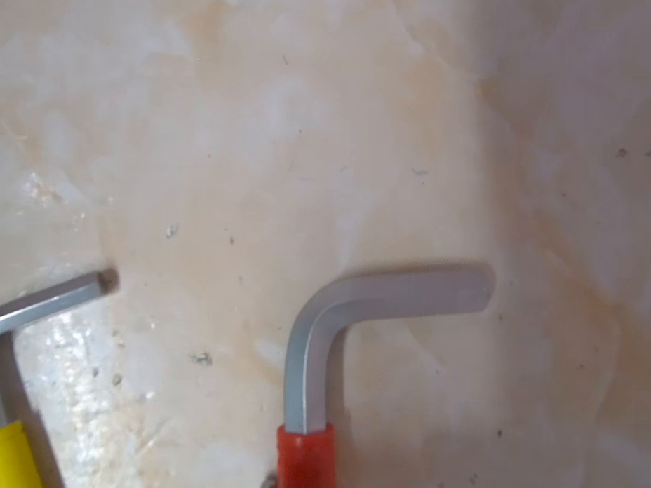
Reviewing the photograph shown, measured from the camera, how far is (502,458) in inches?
4.76

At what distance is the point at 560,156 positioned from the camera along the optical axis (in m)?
0.127

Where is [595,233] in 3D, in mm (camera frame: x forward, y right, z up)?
(126, 71, 2)

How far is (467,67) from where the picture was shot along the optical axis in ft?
0.415

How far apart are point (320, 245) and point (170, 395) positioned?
5.2 cm

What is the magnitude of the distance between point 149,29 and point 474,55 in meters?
0.084

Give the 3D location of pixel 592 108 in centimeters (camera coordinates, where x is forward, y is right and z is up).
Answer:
(12.8, 7.1, 3.3)

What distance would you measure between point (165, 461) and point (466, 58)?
0.406 feet

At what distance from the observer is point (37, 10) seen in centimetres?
12.0

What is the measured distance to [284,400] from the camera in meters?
0.113

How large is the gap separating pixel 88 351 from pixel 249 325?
40 millimetres

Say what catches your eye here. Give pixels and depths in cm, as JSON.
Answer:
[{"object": "tabletop", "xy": [301, 71], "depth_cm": 12.4}, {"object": "red key", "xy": [305, 463], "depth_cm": 10.6}]

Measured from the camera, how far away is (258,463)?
0.117 m

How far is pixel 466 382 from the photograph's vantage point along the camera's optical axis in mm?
121

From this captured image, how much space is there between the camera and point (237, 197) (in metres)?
0.120
